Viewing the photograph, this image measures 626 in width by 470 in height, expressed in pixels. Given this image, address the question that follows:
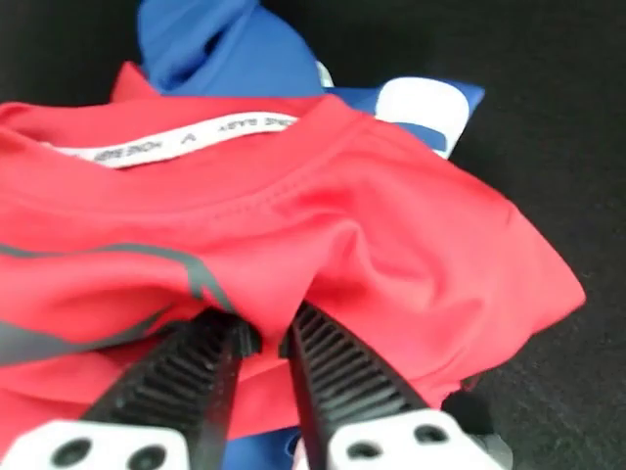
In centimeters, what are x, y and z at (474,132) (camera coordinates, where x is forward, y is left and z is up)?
(19.4, -7.5, 4.2)

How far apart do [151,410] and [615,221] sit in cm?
18.4

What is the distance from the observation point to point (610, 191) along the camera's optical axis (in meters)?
0.179

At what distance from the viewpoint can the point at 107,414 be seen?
0.079 metres

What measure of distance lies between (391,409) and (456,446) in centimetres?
1.4

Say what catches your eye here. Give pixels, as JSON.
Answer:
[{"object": "blue shirt", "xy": [210, 44]}, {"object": "crumpled red shirt", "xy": [323, 225]}]

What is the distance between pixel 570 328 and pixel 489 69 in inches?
4.48

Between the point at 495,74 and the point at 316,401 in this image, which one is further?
the point at 495,74

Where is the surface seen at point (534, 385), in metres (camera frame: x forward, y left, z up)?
(0.186, -0.097, -0.065)

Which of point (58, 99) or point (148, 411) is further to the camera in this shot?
point (58, 99)

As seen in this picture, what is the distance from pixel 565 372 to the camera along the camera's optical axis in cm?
18.3

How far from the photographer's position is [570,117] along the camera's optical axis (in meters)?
0.183

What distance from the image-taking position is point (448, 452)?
0.071 m

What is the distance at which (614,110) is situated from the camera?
0.179 meters

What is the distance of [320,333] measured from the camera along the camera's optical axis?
0.106m

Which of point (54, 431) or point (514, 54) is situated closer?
point (54, 431)

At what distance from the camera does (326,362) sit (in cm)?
9.6
